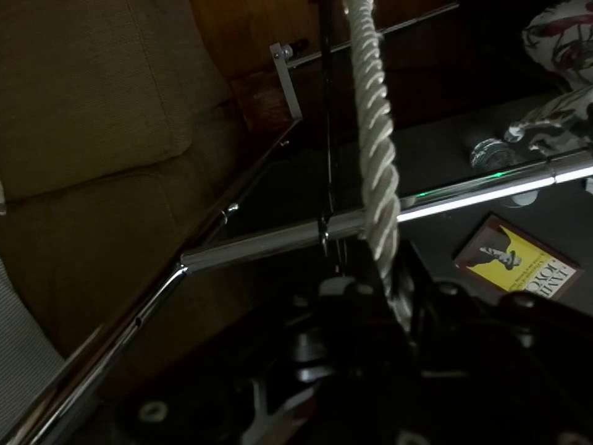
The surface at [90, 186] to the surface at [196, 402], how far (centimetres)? 83.1cm
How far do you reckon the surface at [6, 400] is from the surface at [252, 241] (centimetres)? 84.3cm
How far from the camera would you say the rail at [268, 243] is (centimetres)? 37.2cm
